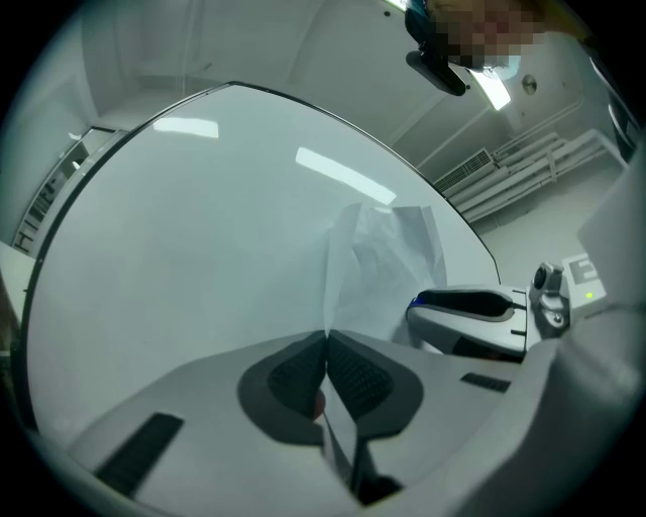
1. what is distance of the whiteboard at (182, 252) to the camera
The camera sees the whiteboard at (182, 252) at a depth of 8.7 cm.
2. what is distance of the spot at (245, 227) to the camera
The camera sees the spot at (245, 227) at a depth of 11.4 cm.
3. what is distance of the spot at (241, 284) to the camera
The camera sees the spot at (241, 284) at a depth of 9.9 cm.
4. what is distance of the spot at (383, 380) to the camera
The camera sees the spot at (383, 380) at a depth of 5.6 cm.
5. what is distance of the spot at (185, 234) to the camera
The camera sees the spot at (185, 234) at a depth of 9.2 cm.
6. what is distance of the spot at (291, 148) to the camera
The camera sees the spot at (291, 148) at a depth of 17.0 cm.
